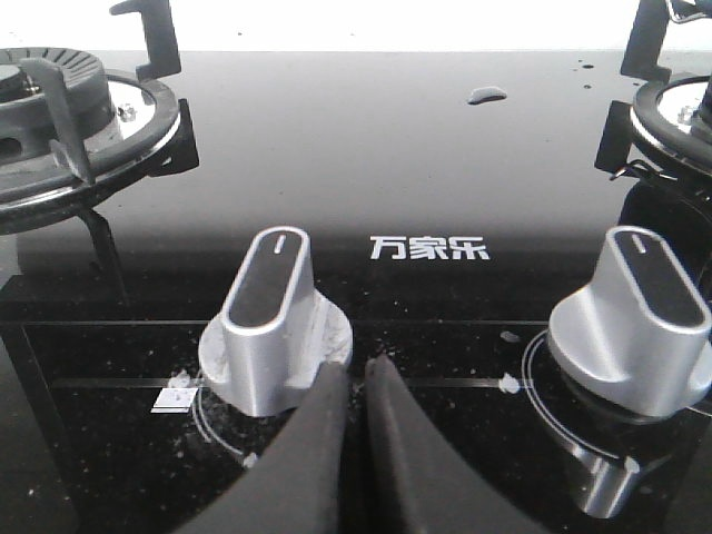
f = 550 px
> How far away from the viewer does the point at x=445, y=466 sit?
0.066 metres.
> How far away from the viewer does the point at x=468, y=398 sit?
0.164 metres.
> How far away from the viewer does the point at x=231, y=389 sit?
0.143 metres.
